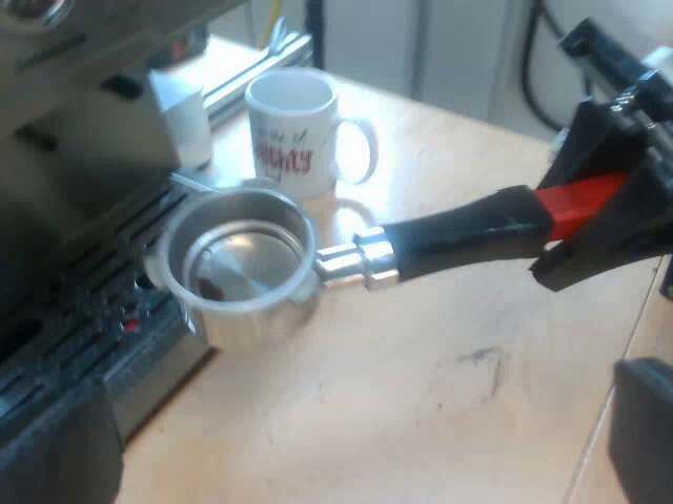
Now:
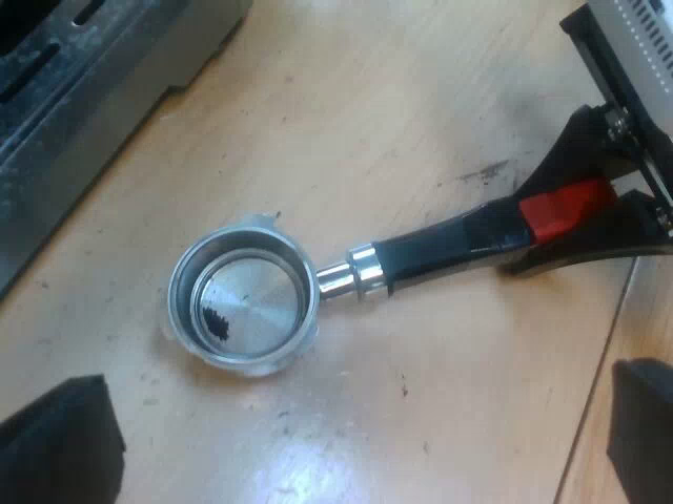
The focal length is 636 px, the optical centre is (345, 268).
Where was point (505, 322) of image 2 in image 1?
[488, 464]
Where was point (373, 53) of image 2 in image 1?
hidden
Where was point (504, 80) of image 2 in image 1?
[491, 293]
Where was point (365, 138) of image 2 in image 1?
[385, 334]
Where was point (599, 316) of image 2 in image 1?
[568, 461]
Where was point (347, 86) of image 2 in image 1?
[374, 301]
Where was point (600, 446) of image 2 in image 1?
out of view
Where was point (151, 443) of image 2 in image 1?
out of view
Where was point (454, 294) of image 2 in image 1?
[448, 442]
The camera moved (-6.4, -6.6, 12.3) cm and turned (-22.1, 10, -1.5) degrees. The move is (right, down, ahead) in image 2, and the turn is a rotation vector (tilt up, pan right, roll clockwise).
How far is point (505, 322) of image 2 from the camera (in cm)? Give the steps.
Same point in image 1: (488, 464)
Lens distortion: small
Without the rotation = (488, 464) rotated by (22.1, -10, 1.5) degrees = (368, 213)
Shift in x = 368 - 505 = -137 px
Pixels from centre = 368 - 345 = 23 px
Depth = (focal length * move right - pixels from centre * move ahead) / shift = (636 * (-6.4) - 23 * 12.3) / (-137) = (-4070.4 - 282.9) / (-137) = -4353.3 / (-137) = 31.8 cm
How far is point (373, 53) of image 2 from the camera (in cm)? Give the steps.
Same point in image 1: hidden, so can't triangulate
Depth: about 37.2 cm
